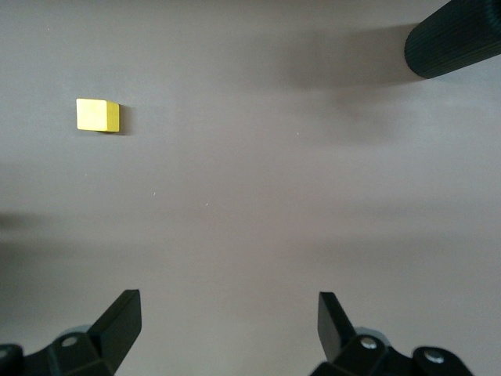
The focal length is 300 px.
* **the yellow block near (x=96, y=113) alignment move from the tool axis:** 237 millimetres to the left, 143 millimetres up
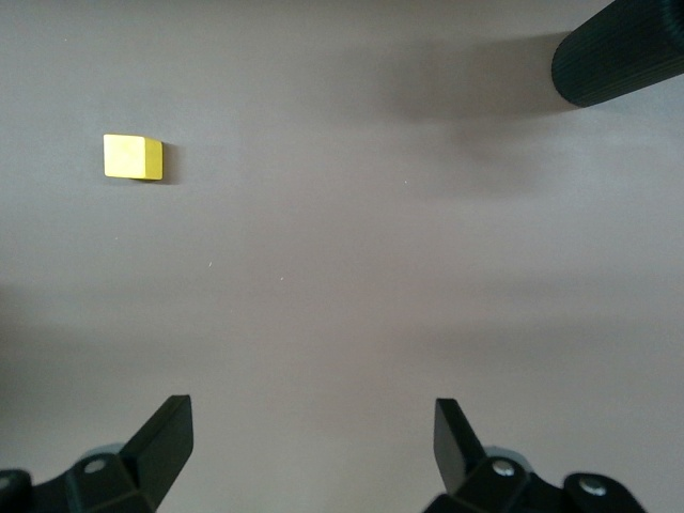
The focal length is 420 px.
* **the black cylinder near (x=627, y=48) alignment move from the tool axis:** 265 millimetres to the right, 222 millimetres up
